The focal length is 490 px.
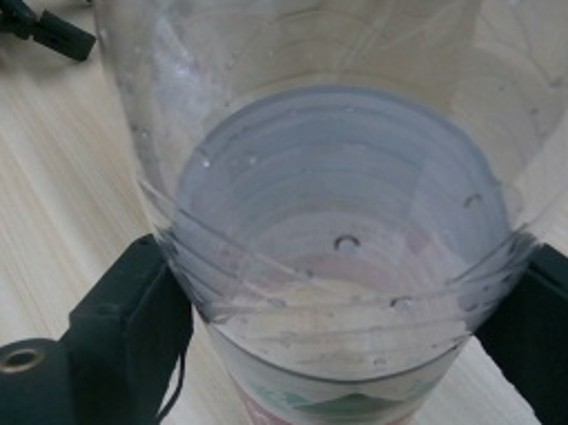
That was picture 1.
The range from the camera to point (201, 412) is 21.0 cm.
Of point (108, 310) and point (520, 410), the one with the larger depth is point (520, 410).
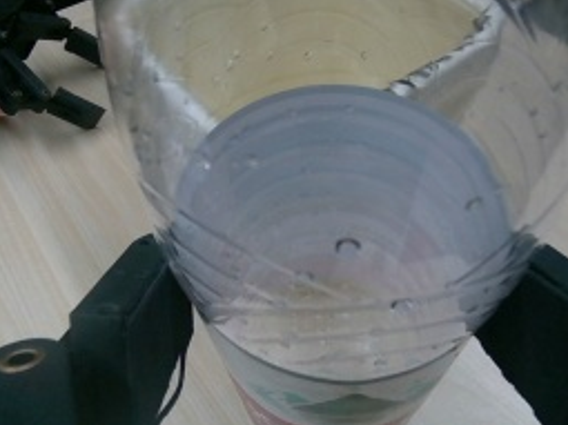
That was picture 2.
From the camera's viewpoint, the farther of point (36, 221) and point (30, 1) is point (30, 1).
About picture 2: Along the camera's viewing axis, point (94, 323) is 6.8 cm out.
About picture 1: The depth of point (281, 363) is 7.4 cm.
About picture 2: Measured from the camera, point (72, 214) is 35.7 cm away.
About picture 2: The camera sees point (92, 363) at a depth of 6.9 cm.
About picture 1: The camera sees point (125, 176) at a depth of 30.3 cm.
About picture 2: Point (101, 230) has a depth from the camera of 34.7 cm.
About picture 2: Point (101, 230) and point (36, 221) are 5.1 cm apart.
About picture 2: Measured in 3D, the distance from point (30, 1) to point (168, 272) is 42.9 cm.
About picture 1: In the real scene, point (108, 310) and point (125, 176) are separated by 24.7 cm, point to point.
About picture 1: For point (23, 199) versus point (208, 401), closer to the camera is point (208, 401).
